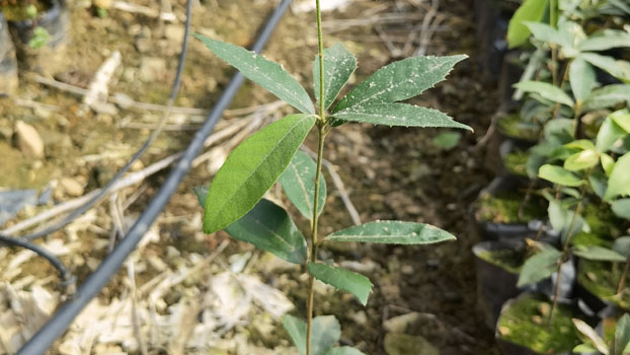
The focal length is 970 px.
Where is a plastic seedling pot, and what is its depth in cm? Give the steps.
Pixel: (536, 332)
Edges: (495, 331), (576, 333)
Apparent size = sqrt((576 - 495)**2 + (333 - 331)**2) = 81 px
Physical size ~ 7.4 cm
Depth = focal length * physical size / apparent size = 970 * 7.4 / 81 = 88.6 cm
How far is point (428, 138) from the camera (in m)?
1.302
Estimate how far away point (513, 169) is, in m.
1.019
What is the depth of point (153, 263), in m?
1.038
